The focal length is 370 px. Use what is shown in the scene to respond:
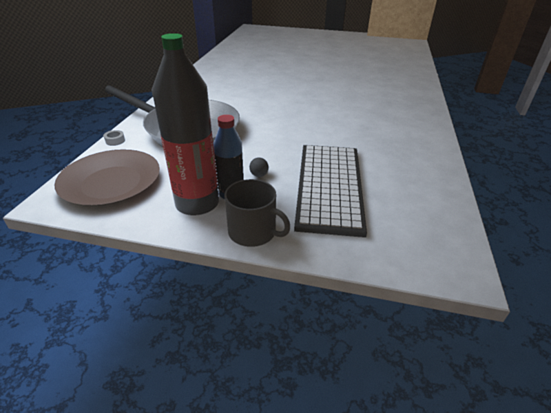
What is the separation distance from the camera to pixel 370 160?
2.874 feet

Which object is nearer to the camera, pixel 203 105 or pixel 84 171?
pixel 203 105

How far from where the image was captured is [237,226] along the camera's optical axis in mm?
628

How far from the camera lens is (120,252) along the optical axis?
1.54 m

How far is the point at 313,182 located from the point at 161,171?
337 mm

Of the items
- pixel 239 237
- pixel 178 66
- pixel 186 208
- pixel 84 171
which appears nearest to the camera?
pixel 178 66

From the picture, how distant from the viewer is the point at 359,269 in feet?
2.01

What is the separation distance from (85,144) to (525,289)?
7.678 feet

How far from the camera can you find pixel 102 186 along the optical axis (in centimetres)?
77.8

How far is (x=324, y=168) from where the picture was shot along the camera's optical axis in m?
0.82

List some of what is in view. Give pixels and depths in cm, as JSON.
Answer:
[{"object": "plate", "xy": [107, 177], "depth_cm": 80.3}, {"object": "mug", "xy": [253, 220], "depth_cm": 61.2}, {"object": "ball", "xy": [259, 166], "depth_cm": 78.8}]

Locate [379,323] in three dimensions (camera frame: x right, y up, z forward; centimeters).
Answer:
(35.9, -40.6, 129.0)

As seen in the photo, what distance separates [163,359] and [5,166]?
157.4 centimetres

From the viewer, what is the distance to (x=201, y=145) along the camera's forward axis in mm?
632

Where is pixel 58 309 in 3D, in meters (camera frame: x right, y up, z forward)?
(-0.767, -0.365, 1.320)

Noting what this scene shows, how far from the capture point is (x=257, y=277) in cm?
144.6

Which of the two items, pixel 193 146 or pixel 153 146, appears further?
pixel 153 146

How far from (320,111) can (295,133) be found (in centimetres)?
15.8
